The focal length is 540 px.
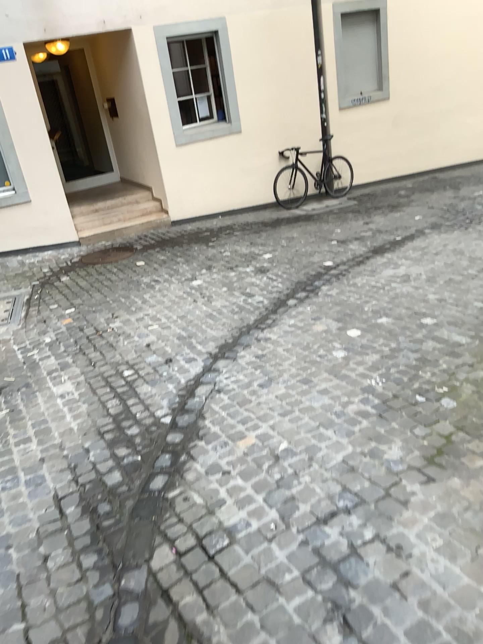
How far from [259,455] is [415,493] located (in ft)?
2.42

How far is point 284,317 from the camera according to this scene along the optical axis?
4.14m

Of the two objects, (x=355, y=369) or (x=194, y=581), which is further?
(x=355, y=369)

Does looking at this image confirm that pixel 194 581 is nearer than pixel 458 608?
No

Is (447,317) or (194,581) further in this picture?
(447,317)

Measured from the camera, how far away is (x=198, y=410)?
308 centimetres

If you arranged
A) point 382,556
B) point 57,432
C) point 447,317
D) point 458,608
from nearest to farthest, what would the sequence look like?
point 458,608 → point 382,556 → point 57,432 → point 447,317

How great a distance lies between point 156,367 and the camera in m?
3.72

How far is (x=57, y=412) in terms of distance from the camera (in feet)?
10.7

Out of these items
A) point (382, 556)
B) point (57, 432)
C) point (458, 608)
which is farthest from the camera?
point (57, 432)

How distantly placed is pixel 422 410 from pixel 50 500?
187 cm

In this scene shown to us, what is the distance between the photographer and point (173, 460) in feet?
8.68

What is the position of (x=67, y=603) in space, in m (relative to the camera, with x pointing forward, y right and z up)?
(1.95, -0.63, -1.05)

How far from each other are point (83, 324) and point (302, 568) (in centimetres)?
332

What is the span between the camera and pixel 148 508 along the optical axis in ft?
7.65

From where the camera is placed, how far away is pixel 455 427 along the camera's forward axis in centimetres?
246

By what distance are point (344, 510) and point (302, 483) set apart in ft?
0.85

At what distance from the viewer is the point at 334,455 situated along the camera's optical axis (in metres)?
2.46

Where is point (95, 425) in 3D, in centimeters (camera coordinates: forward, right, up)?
(308, -83, -63)

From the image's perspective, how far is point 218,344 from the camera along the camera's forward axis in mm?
3889

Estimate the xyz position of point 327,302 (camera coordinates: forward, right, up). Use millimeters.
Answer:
(4266, 690, 104)

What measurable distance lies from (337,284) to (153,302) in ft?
5.29

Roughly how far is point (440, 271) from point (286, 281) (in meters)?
1.30
